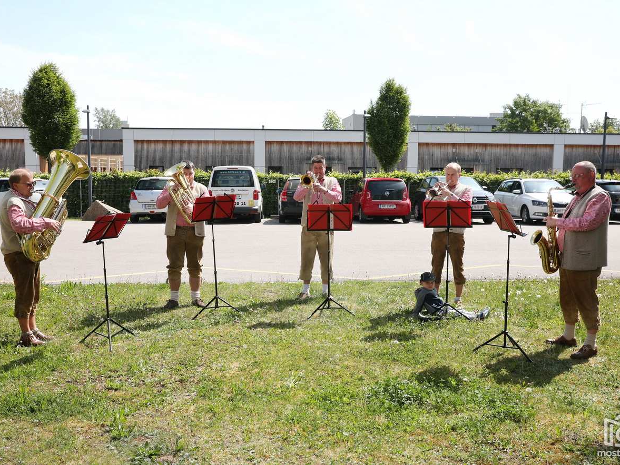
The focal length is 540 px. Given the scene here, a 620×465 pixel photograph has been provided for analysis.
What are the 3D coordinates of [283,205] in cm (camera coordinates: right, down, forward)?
(-97, -99, 1978)

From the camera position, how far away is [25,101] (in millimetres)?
25405

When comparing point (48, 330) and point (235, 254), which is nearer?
point (48, 330)

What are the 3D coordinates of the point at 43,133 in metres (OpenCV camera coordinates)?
(-12.70, -4.73, 25.61)

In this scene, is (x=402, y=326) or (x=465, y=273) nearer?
(x=402, y=326)

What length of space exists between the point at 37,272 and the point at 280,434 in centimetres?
352

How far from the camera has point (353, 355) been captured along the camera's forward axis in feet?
17.4

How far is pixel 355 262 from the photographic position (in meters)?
10.6

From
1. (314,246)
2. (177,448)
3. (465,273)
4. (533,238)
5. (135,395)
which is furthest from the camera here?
(465,273)

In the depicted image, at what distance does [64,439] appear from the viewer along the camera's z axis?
144 inches

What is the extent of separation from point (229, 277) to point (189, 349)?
3719 millimetres

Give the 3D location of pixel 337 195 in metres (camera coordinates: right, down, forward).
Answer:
(0.38, -0.51, 7.49)

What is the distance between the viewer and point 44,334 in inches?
234

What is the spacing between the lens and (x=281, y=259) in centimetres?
1101

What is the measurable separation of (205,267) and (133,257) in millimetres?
2026

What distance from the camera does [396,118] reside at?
1259 inches

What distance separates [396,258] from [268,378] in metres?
6.84

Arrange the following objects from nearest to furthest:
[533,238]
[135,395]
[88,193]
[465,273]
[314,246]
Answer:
[135,395], [533,238], [314,246], [465,273], [88,193]

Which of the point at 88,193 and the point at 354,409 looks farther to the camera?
the point at 88,193

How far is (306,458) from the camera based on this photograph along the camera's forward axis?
3434 millimetres

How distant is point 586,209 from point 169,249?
4902 millimetres

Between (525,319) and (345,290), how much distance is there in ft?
8.47

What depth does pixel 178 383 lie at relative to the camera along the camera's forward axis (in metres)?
4.65
